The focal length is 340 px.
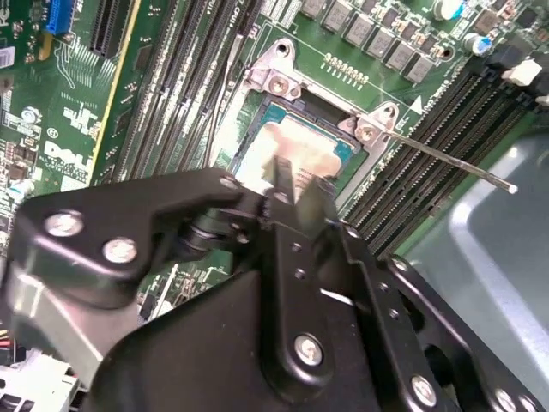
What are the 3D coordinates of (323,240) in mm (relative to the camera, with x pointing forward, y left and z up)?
(121, -18, -13)

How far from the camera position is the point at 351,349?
3.00 inches

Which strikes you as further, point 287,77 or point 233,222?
point 287,77

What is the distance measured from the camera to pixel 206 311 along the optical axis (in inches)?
2.64

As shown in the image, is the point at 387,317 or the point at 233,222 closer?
the point at 387,317

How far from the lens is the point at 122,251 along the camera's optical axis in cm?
6.5

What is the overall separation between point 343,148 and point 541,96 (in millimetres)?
81

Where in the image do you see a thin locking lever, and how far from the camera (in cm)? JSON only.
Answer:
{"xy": [445, 158], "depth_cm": 11.7}

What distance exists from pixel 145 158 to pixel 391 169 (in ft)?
0.403

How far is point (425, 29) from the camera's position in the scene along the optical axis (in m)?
0.138

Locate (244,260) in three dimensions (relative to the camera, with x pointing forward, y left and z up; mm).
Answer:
(106, 9, -18)

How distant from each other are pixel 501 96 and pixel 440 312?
0.105 meters

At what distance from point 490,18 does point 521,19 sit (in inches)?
0.52

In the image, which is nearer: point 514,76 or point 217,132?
point 514,76

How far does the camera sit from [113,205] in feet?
0.246

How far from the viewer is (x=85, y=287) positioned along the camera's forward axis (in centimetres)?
6.1

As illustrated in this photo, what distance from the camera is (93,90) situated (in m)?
0.155

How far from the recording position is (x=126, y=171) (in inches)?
6.82
